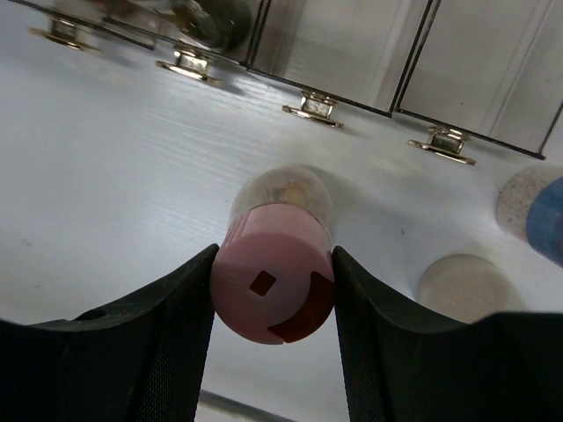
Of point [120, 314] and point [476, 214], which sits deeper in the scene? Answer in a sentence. Point [476, 214] is more distant.
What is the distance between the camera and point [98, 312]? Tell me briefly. Roughly 7.9 cm from the viewpoint.
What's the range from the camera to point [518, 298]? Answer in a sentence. Its depth is about 25.3 cm.
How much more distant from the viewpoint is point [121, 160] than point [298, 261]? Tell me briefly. Roughly 13.6 cm.
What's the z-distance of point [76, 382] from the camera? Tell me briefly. 5.6 cm from the camera.
